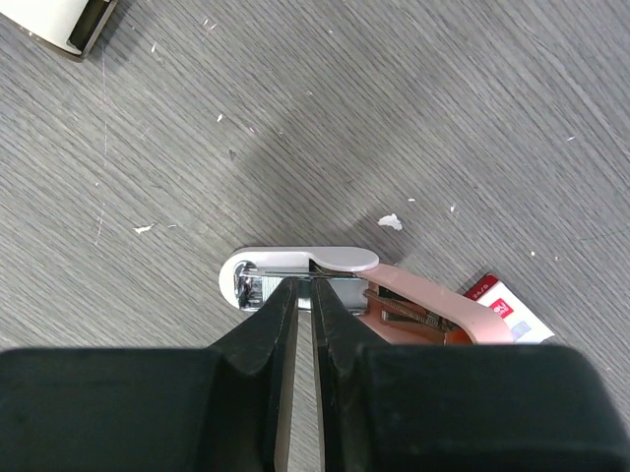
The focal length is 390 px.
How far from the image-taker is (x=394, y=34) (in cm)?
14.7

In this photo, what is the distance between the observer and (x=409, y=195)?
6.48 inches

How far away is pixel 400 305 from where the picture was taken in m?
0.15

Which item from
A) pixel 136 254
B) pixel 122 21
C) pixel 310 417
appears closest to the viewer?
pixel 122 21

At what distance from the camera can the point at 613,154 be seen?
16.3cm

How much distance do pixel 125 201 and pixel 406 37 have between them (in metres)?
0.13

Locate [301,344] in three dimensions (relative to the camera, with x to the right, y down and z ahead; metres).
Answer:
(-0.004, 0.049, 0.183)

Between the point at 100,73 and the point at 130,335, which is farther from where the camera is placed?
the point at 130,335

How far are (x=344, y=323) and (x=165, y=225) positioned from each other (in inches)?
3.98

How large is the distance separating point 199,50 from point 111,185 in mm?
65

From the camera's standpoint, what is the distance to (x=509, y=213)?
168 millimetres

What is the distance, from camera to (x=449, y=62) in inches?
5.92

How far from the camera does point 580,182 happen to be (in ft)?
0.54

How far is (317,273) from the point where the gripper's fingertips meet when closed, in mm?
15

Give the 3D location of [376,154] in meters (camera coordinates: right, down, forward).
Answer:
(0.028, -0.035, 0.159)

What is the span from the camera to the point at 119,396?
3.2 cm

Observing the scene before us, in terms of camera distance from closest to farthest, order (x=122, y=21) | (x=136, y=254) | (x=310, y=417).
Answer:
(x=122, y=21) < (x=136, y=254) < (x=310, y=417)

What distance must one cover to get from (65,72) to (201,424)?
16.0 cm

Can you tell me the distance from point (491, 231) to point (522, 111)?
51 millimetres

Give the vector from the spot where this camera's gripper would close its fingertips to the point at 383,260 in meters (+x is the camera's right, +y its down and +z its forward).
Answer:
(0.035, -0.009, 0.023)

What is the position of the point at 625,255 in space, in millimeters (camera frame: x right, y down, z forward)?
(145, 7, 176)

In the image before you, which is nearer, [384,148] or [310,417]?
[384,148]

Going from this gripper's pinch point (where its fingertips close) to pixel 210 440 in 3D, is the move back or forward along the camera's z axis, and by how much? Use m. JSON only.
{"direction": "back", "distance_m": 0.107}

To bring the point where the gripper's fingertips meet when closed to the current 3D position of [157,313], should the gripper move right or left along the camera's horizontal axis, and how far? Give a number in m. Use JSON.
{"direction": "left", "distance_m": 0.067}

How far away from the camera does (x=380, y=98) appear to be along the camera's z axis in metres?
0.15
